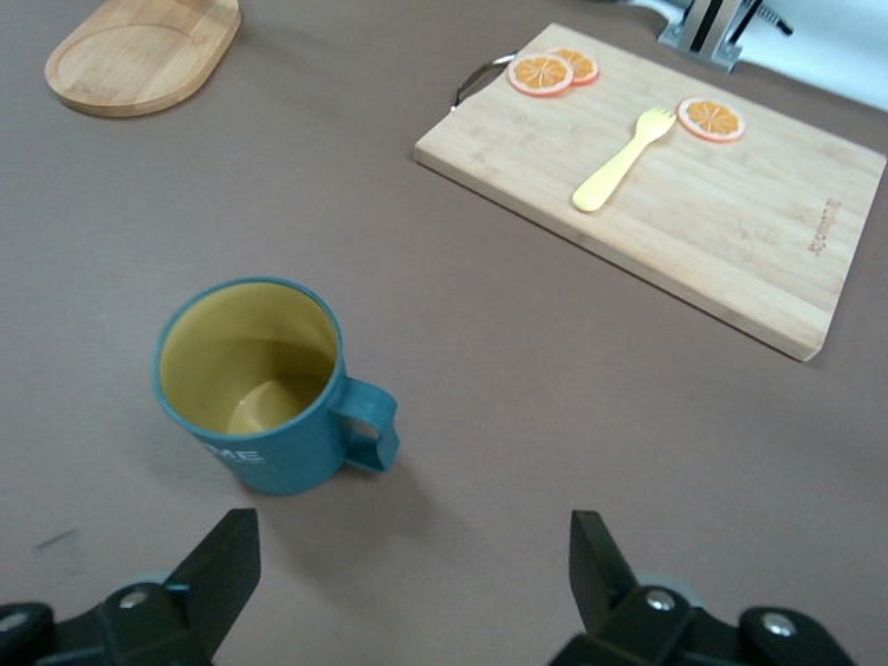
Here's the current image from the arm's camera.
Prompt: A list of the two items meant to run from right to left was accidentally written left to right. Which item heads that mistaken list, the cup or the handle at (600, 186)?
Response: the cup

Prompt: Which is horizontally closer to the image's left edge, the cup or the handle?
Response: the cup

